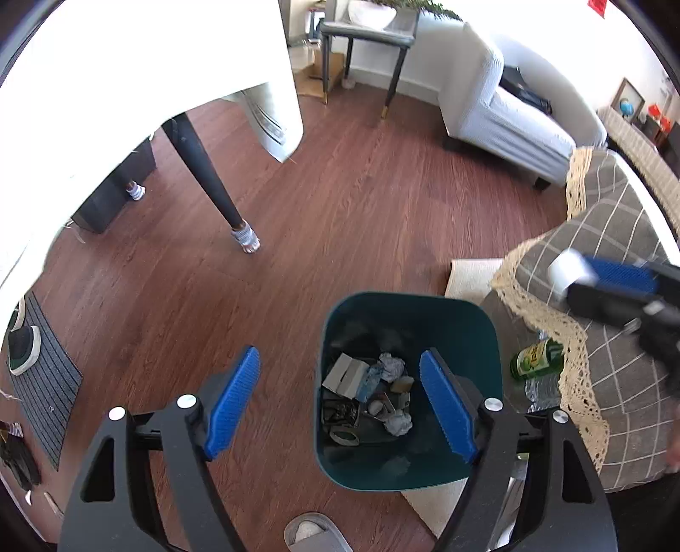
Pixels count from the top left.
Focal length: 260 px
How much farther off is the spot at pixel [344, 383] than the spot at pixel [548, 328] (cm)? A rough figure will do. Leave out the unit.
22

Is the spot at pixel [258, 113] farther from the camera than the spot at pixel [330, 238]? True or false?
false

Which is more close to camera, the spot at pixel [304, 157] or the spot at pixel [216, 268]?
spot at pixel [216, 268]

What's the depth of the spot at pixel [212, 232] in this frame (cm)? A rough figure will do. Leave out the unit.
65

how far between the spot at pixel [330, 238] and the spot at pixel [216, 268]
Give it in cm. A rough figure will do. Leave out the unit.
30

What's the distance between the spot at pixel [258, 113] and the spot at pixel [304, 157] (cm)? A rough figure will do. Leave out the unit.
55

